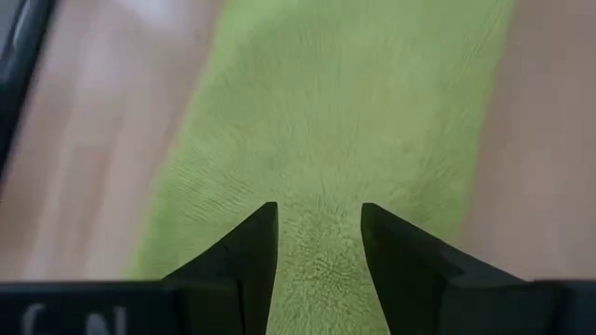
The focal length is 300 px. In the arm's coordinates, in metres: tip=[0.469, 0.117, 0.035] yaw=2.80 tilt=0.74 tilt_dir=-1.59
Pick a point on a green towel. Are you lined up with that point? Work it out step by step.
Green towel: pixel (320, 140)
Going straight down, the gripper lands at: (345, 233)
Gap right in the image ≈ -0.010 m
Gap up in the image ≈ 0.049 m
Image right, in the arm's axes = (cos(yaw), sin(yaw)) = (cos(2.80), sin(2.80)) = (-0.942, 0.335)
Image up, in the arm's axes = (-sin(yaw), cos(yaw)) = (-0.335, -0.942)
Move = gap right × image right + gap up × image up = -0.010 × (-0.942, 0.335) + 0.049 × (-0.335, -0.942) = (-0.007, -0.050) m
New position = tip + move = (0.469, 0.117) + (-0.007, -0.050) = (0.462, 0.067) m
Distance to move = √((-0.007)² + (-0.050)²) = 0.050 m
Lined up (within 0.02 m)? 0.050 ≥ 0.02, so no
